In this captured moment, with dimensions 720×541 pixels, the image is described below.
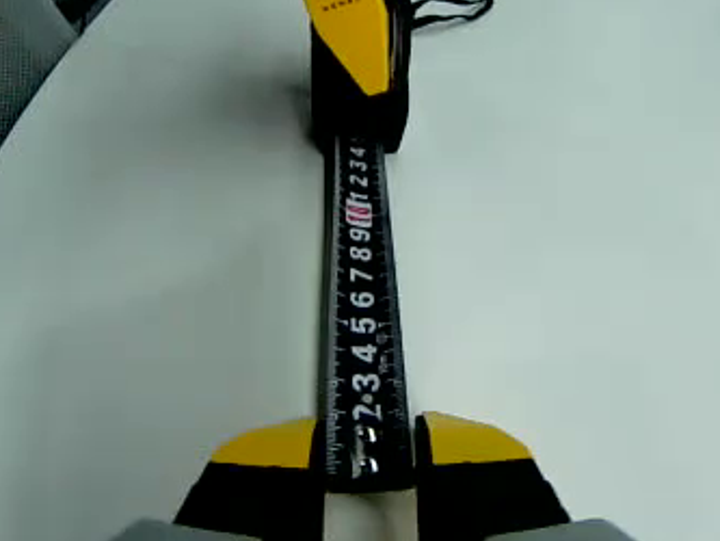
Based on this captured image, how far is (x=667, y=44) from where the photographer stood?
33.3 centimetres

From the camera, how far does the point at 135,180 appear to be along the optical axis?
7.83 inches

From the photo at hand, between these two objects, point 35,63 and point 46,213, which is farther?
point 35,63

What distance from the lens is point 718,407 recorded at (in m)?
0.13

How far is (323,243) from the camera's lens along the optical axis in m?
0.18

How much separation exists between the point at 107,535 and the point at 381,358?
0.345 ft

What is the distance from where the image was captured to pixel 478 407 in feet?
0.46

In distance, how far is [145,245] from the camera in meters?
0.18

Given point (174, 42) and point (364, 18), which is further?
point (174, 42)

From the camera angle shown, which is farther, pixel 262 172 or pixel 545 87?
pixel 545 87

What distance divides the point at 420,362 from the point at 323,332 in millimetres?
34

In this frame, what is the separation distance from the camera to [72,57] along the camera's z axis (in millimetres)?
286

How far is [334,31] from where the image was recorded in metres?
0.16

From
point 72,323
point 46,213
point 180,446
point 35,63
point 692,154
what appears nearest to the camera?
point 180,446

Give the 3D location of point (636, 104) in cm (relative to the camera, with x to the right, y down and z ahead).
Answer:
(18.9, -10.7, 25.5)

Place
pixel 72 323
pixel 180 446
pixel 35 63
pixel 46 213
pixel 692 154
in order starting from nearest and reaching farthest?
pixel 180 446
pixel 72 323
pixel 46 213
pixel 692 154
pixel 35 63

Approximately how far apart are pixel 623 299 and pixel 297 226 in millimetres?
137

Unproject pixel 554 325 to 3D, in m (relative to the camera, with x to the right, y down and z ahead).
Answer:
(0.071, 0.022, 0.157)

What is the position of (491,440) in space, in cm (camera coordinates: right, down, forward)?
(2.9, 3.9, 9.5)

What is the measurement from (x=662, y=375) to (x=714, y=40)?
1.597 ft

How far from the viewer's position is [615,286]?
0.547ft

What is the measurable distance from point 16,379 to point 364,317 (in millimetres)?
135

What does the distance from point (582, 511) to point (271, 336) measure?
11.8 cm
